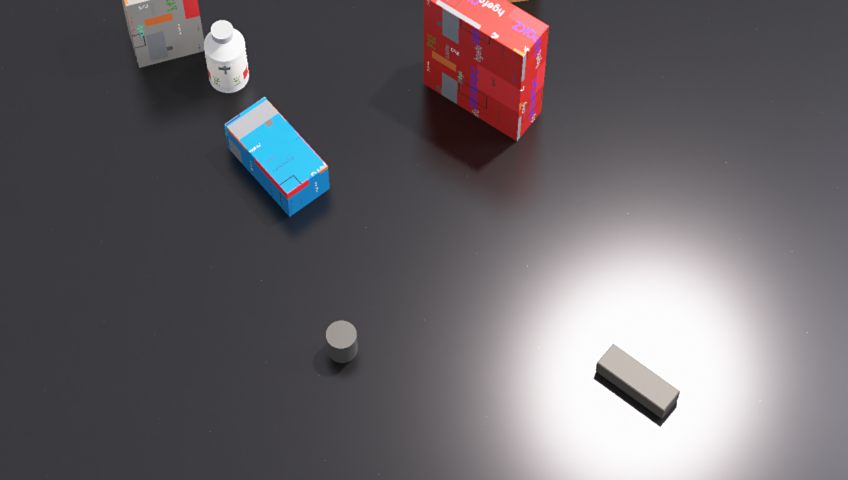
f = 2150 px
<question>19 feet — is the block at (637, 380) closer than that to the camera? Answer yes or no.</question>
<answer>yes</answer>
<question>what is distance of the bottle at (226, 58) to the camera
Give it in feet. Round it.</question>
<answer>10</answer>
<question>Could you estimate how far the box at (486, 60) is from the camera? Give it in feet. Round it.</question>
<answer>9</answer>
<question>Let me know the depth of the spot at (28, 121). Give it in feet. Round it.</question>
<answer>10</answer>
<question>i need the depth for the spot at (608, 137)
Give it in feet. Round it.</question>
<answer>10</answer>
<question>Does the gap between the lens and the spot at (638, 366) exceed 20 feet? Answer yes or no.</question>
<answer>no</answer>
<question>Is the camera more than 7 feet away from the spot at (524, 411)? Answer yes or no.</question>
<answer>yes</answer>
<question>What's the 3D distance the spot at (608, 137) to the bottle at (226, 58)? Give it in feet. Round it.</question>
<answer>2</answer>
